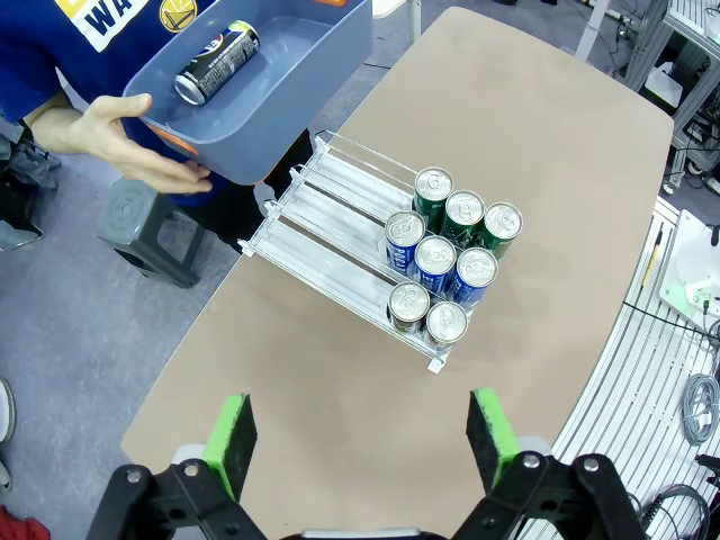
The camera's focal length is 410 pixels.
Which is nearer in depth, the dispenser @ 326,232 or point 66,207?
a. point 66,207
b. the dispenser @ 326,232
b

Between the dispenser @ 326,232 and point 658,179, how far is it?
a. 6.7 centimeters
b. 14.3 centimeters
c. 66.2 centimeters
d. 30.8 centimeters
c

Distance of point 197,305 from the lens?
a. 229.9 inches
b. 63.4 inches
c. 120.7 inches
b

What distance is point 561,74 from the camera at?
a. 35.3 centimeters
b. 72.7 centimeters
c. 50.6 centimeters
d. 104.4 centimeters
b

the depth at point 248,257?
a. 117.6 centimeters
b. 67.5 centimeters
b

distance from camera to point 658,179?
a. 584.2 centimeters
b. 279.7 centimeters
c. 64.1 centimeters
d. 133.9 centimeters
c

